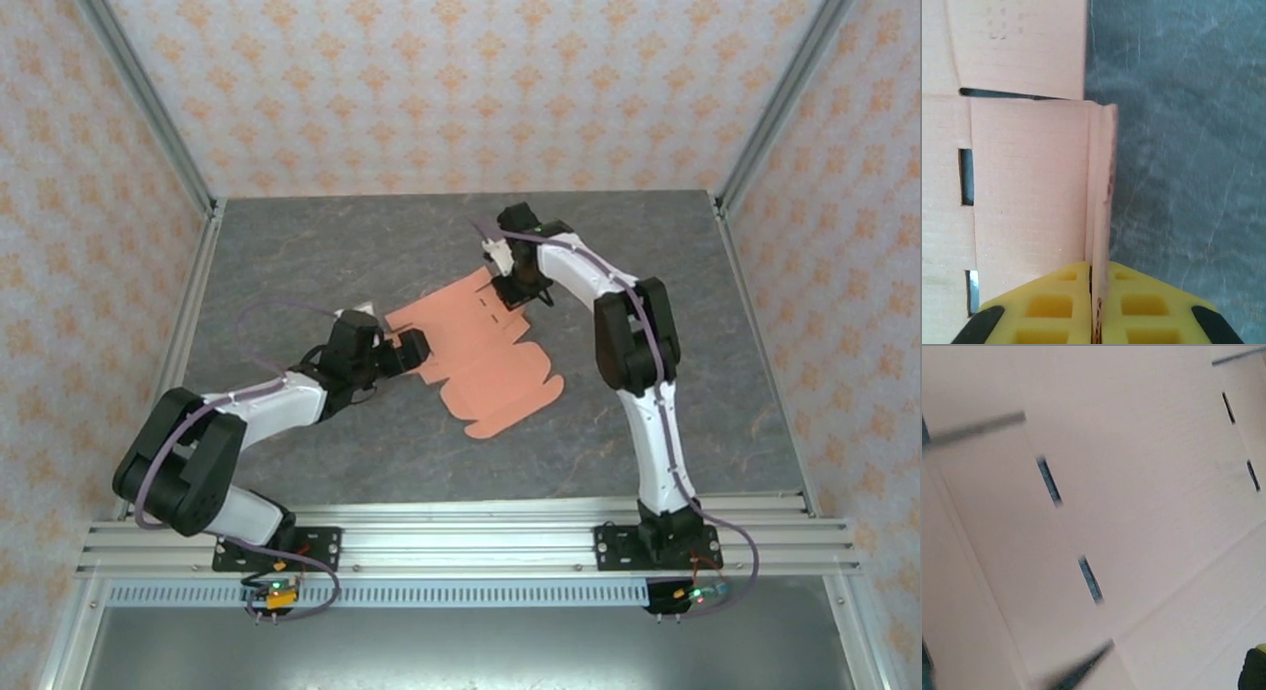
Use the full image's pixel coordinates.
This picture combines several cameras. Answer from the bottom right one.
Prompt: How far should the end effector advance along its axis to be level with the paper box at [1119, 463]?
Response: 111 mm

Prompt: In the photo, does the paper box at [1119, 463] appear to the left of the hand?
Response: no

